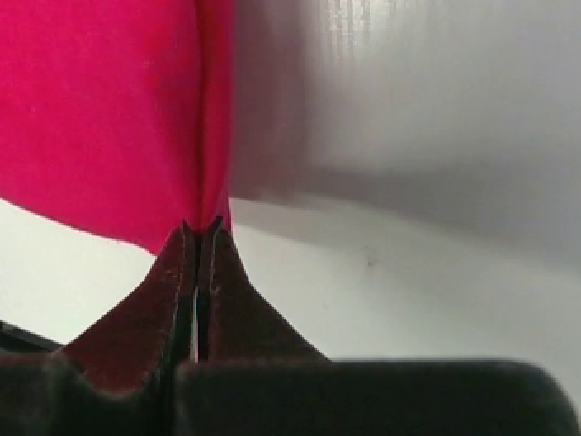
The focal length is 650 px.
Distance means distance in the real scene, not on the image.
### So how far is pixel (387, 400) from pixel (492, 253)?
12.1 centimetres

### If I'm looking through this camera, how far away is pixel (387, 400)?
3.4 centimetres

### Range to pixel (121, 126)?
15.2 centimetres

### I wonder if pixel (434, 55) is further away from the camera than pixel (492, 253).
No

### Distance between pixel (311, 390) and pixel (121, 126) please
12.9 centimetres

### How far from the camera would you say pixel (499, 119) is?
12.8 centimetres

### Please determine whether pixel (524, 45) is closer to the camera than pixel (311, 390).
No

